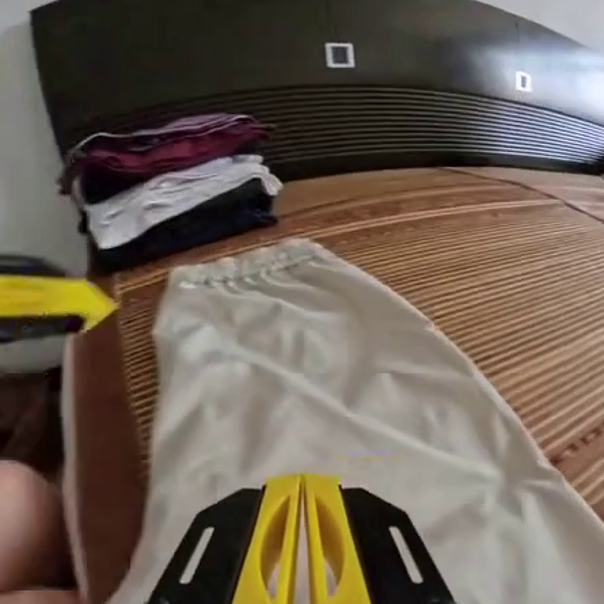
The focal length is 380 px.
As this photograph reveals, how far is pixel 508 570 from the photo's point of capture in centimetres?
15.7

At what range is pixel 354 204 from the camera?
2.198 feet

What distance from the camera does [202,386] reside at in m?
0.290

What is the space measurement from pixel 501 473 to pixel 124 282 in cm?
47.9

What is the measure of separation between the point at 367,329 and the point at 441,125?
0.978 m

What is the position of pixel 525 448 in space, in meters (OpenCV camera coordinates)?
(0.159, 0.092, 0.228)

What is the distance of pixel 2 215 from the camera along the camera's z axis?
0.776m

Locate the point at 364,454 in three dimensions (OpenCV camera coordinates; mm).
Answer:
(41, 96, 231)

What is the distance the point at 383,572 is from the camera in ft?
0.212

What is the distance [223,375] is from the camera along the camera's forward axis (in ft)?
0.981

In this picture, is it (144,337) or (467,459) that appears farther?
(144,337)

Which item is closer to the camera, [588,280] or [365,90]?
[588,280]

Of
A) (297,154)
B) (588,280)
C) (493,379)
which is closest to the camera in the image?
(493,379)

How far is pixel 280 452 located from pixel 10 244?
3.104ft

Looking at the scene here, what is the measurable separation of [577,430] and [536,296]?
8.09 inches

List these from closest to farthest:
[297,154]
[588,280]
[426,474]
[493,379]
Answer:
[426,474], [493,379], [588,280], [297,154]

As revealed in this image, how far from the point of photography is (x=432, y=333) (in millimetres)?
329

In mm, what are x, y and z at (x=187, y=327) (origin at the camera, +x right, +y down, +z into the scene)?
(-105, 21, 350)

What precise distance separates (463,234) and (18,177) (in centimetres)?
93.0

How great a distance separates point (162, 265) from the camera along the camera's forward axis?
518mm

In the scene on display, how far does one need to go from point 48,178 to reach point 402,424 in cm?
95.3

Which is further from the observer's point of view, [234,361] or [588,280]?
[588,280]

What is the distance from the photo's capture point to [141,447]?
0.266 metres
